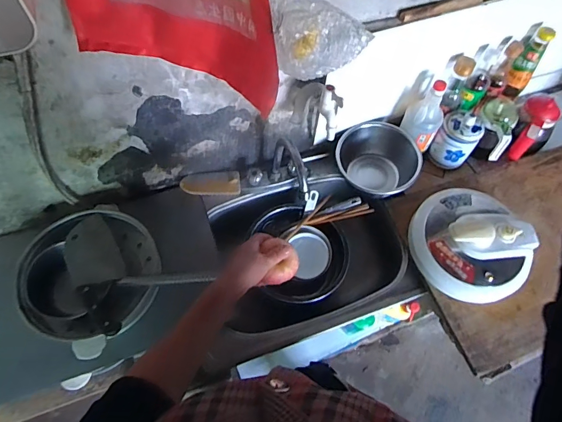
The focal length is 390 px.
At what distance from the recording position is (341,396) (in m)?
0.334

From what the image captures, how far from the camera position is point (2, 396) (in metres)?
0.848

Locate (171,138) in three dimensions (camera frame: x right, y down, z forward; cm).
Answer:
(-22.0, -14.7, 78.9)

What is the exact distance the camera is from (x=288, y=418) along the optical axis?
0.284 m

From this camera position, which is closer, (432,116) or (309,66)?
(309,66)

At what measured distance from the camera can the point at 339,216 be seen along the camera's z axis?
2.982 ft

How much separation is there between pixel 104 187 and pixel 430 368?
1237mm

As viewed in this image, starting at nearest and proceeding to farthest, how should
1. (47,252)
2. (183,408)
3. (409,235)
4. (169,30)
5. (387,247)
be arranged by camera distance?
(183,408)
(169,30)
(47,252)
(409,235)
(387,247)

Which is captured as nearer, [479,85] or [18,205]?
[18,205]

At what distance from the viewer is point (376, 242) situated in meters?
1.006

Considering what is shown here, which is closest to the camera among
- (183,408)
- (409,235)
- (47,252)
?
(183,408)

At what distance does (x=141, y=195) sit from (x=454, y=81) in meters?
0.777

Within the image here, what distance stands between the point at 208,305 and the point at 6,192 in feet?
1.698

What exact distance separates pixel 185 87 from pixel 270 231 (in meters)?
0.376

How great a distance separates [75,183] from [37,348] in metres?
0.378

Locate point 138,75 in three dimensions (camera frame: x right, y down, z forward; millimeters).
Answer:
(-232, -222, 639)

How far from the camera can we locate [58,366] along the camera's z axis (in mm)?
890

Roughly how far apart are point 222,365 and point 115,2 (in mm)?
610

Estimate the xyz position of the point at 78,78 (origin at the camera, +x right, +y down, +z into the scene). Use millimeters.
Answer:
(-311, -203, 605)

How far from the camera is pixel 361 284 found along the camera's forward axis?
0.976 metres

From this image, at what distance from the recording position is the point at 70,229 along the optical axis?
2.591ft

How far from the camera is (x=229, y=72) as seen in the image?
0.490 metres

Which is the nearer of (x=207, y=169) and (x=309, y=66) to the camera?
(x=309, y=66)
